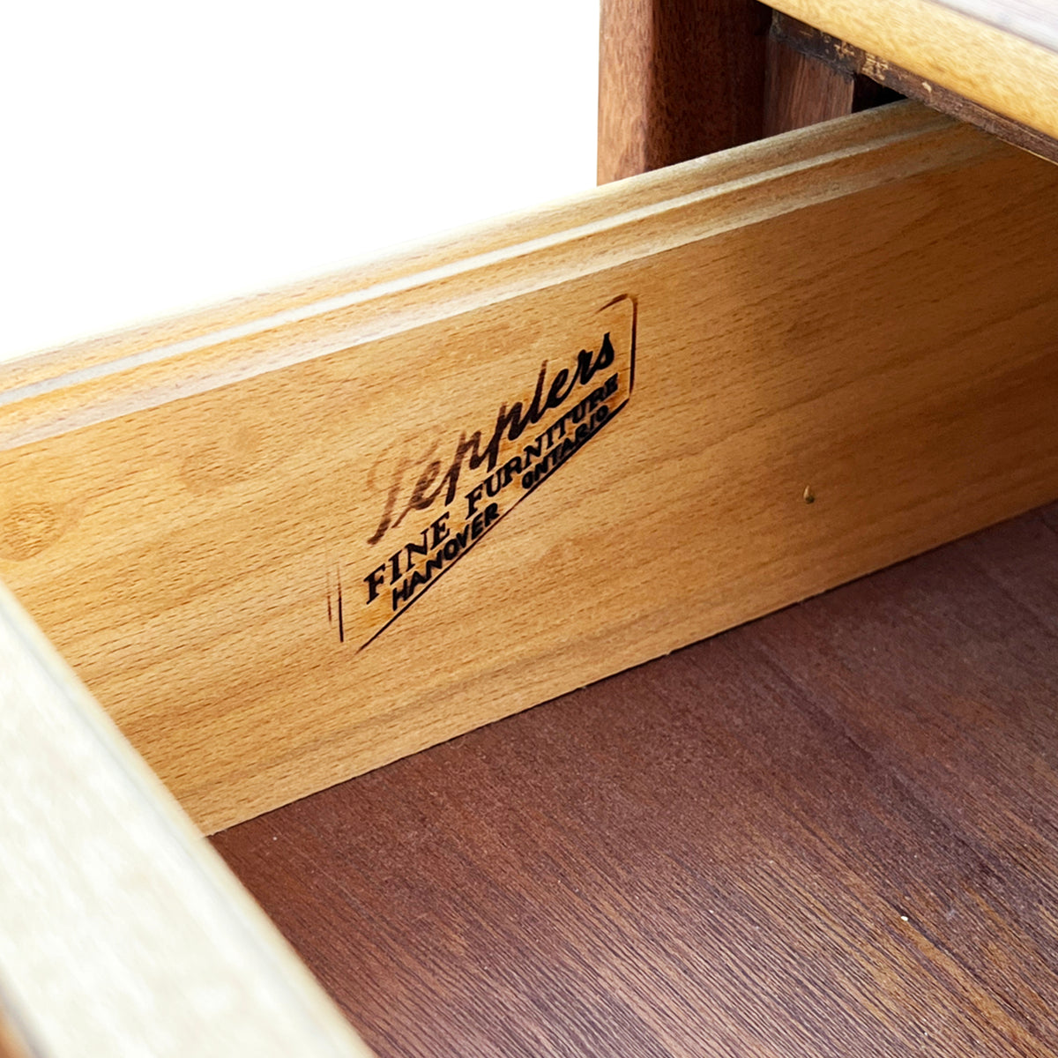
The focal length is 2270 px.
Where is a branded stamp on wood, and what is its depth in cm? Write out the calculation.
Position in the image: (488, 472)
Edges: (337, 628), (635, 326)
Apparent size = sqrt((635 - 337)^2 + (628 - 326)^2) = 424 px
Real size ≈ 6.3 cm
Depth = focal length * real size / apparent size = 2270 * 6.3 / 424 = 33.7 cm
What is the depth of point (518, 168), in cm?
42.8
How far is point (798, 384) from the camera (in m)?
0.363
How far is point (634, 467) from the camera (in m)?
0.352
